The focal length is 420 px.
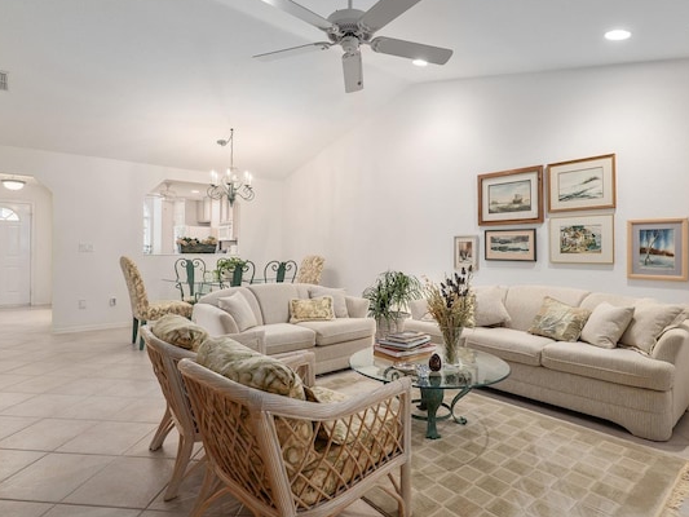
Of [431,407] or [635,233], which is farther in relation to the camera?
[635,233]

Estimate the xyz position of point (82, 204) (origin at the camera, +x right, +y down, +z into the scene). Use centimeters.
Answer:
(-383, -78, 618)

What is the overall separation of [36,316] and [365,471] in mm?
7881

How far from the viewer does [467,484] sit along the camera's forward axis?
2.24 meters

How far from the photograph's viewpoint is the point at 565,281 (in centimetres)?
414

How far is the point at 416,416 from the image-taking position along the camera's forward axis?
3.00 metres

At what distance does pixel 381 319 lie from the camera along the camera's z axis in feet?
16.2

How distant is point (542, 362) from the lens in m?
3.29

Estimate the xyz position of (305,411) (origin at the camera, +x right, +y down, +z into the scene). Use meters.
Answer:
(-0.13, 0.53, 1.45)

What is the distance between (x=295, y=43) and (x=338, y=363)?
11.0 ft

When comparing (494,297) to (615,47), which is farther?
(494,297)

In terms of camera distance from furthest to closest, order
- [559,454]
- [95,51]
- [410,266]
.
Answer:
1. [410,266]
2. [95,51]
3. [559,454]

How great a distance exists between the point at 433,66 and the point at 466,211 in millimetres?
1691

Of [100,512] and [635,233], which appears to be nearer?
[100,512]

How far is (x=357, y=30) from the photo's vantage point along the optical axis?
257cm

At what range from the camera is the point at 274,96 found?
527 cm

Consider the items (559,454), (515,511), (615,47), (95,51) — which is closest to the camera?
(515,511)

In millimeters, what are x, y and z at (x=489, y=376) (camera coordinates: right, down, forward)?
(934, 761, 2665)

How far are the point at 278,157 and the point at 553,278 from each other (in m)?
4.70

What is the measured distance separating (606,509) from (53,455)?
3118mm

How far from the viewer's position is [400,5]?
7.51 ft

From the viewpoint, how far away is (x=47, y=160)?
19.4 feet

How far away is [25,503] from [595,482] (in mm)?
2968
